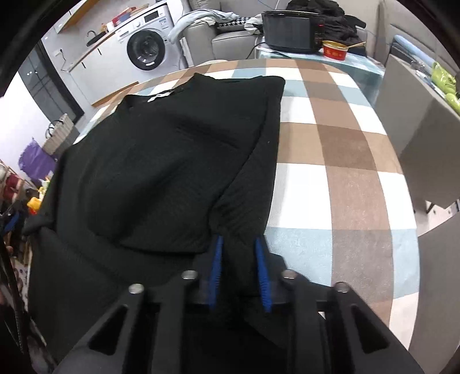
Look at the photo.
| nearest pick (the point at (269, 162), the point at (293, 120)) | The point at (269, 162). |
| nearest pick (the point at (298, 127), the point at (372, 185)) | The point at (372, 185). |
| nearest pick (the point at (182, 173), the point at (120, 135)) | The point at (182, 173). |
| distance camera to the point at (300, 188) | 6.3 inches. |
| dist the point at (293, 120) to the point at (372, 185) | 5.0 inches. |
| measured distance the point at (298, 127) to the point at (120, 135) | 10.8 inches. |
